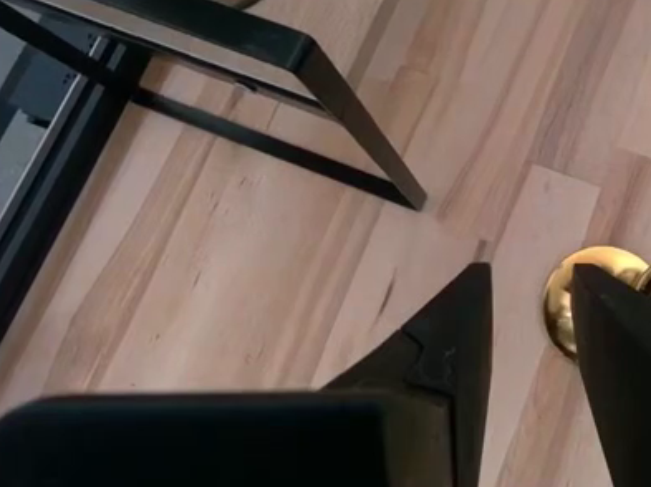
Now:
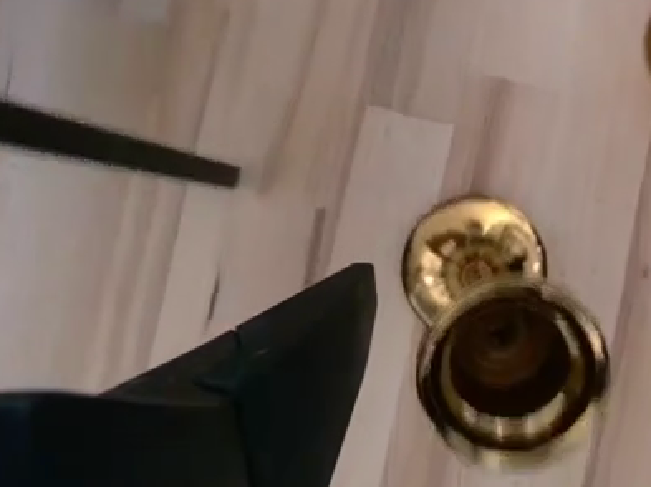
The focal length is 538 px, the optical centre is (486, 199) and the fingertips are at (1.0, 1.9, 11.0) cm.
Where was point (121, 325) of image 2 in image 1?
[312, 308]
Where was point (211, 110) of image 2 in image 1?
[411, 150]
